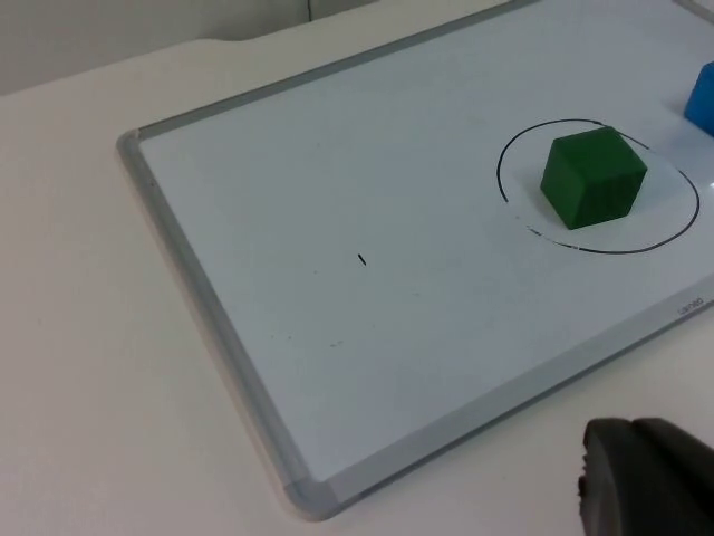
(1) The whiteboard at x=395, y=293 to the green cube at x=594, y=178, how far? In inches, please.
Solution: Somewhere around 6.3 inches.
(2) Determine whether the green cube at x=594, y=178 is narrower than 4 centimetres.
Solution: no
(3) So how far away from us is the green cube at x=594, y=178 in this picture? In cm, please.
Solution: Around 48.2 centimetres.
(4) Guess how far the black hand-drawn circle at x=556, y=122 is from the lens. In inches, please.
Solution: Its depth is about 23.8 inches.
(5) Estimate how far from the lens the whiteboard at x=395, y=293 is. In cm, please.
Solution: Roughly 48.8 centimetres from the viewpoint.
